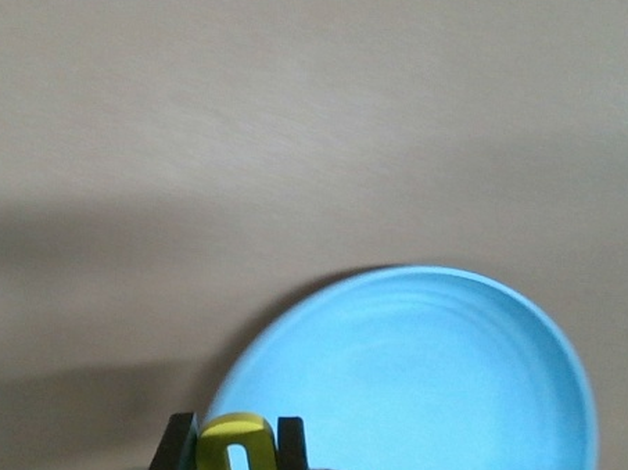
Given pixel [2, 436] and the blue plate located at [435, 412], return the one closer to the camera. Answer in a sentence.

Looking at pixel [2, 436] and the blue plate located at [435, 412], the camera sits closer to pixel [2, 436].

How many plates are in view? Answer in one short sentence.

There is one plate in view.

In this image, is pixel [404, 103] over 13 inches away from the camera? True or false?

false

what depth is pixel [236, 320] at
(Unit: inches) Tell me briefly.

The distance from the camera to pixel [236, 320] is 10 inches.

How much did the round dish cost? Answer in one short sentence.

The photo doesn't show what the dish cost, so I can't tell.

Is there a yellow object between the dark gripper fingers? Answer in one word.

Yes

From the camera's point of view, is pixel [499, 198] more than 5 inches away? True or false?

true

